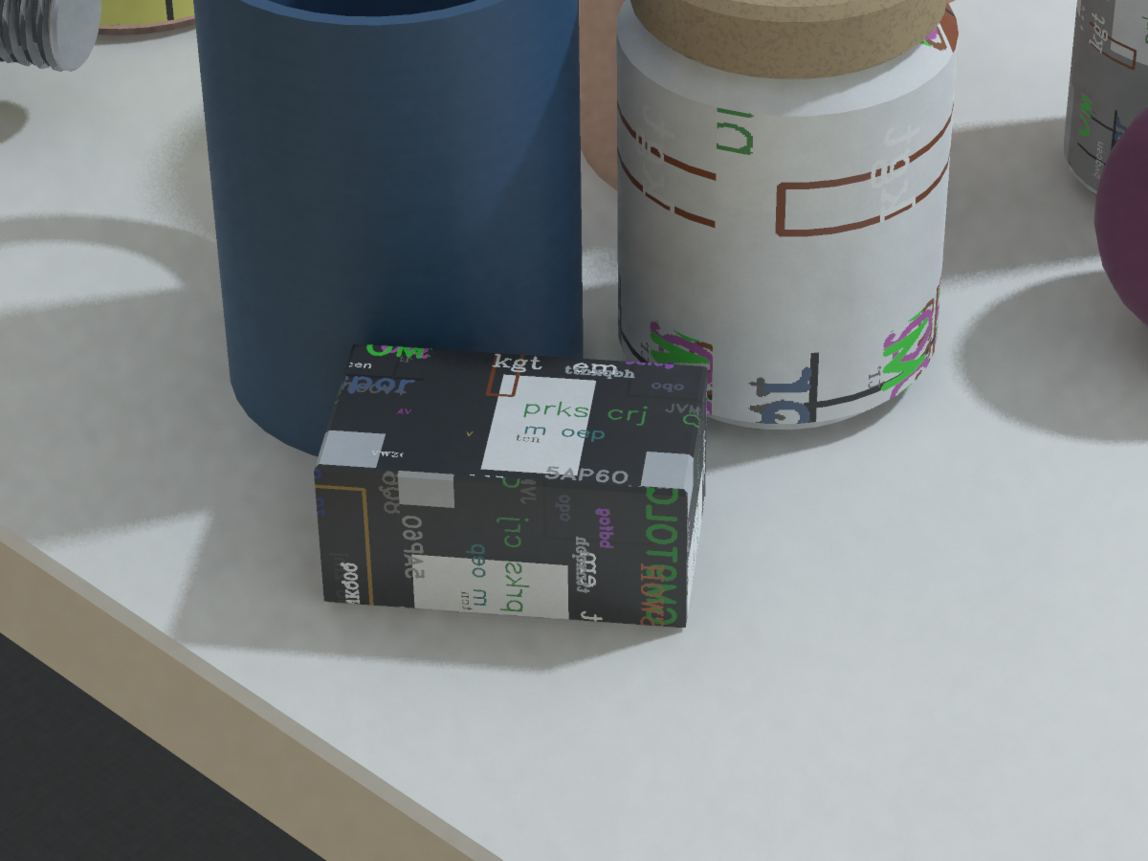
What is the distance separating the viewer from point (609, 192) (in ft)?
2.269

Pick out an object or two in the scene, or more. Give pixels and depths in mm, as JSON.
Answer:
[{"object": "box", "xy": [514, 485], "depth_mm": 560}]

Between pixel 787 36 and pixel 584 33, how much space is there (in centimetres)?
12.5

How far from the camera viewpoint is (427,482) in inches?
22.12

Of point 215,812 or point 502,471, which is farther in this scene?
point 215,812

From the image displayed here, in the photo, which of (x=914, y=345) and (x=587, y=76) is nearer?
(x=914, y=345)

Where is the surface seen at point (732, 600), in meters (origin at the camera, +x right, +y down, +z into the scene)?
(0.029, 0.031, 0.582)

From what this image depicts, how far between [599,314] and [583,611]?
0.098 meters

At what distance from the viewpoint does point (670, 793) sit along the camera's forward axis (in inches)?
21.33

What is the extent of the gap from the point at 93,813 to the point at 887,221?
1035mm

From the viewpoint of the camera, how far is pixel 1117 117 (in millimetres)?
666

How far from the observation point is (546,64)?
57.9 cm

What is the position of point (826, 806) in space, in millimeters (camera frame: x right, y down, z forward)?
(43, 64, 539)

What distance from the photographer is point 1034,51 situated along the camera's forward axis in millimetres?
737

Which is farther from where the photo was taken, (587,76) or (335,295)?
(587,76)

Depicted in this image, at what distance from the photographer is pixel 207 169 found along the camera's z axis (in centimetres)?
70.1

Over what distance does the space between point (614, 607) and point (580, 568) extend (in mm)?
11

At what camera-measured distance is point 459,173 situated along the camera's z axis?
57.7 cm
